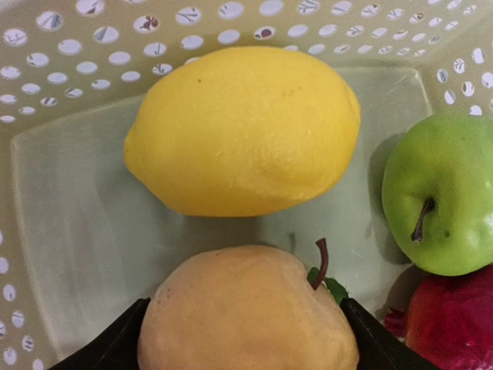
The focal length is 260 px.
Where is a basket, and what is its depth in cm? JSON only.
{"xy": [89, 243], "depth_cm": 11.5}
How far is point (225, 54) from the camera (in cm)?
7.0
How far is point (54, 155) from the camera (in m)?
0.12
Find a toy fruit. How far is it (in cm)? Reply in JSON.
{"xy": [247, 131], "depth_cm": 6.8}
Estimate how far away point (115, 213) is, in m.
0.12
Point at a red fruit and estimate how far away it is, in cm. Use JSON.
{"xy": [449, 320], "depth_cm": 8.1}
